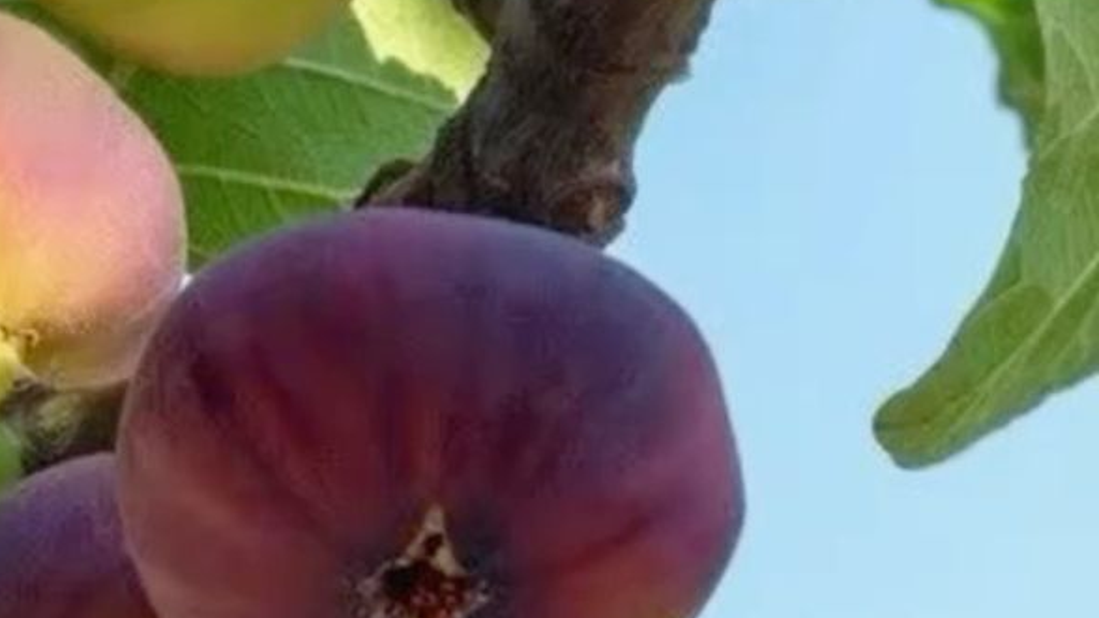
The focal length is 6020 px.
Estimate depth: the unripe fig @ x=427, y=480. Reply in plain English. Maybe 16.7 in.
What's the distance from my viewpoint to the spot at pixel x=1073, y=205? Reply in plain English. Roughly 23.6 in from the viewpoint.
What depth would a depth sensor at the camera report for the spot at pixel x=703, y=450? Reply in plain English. That's 17.0 in.
